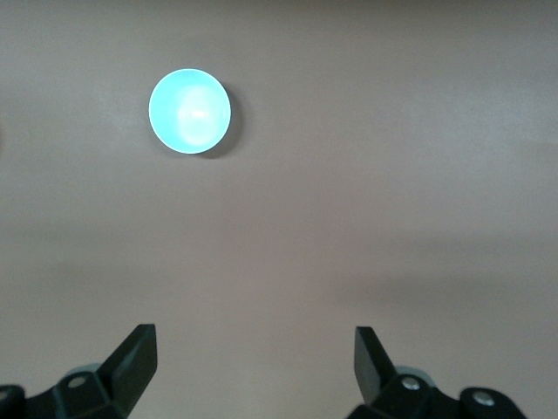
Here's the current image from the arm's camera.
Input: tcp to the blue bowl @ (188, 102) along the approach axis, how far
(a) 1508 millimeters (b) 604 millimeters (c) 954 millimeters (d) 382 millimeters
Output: (d) 382 millimeters
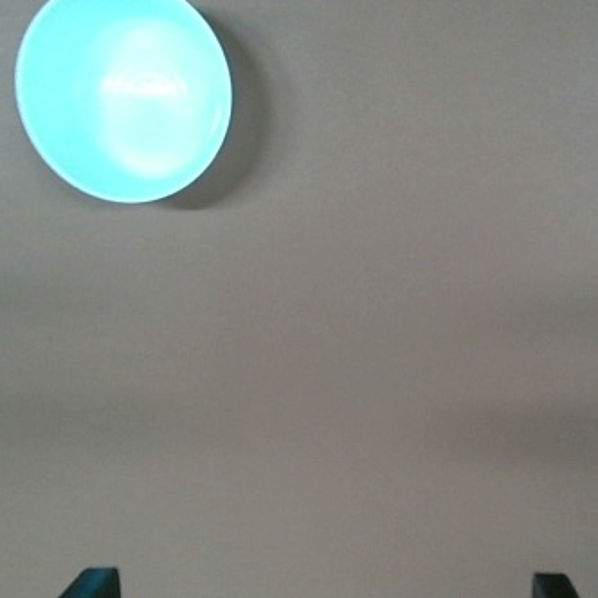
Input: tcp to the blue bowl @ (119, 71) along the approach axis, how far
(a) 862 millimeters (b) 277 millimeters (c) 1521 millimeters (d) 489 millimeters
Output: (b) 277 millimeters
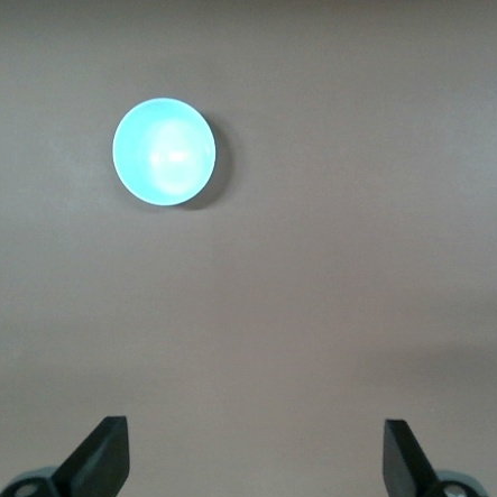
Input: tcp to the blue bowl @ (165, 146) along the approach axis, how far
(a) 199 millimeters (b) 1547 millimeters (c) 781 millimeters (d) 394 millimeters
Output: (d) 394 millimeters
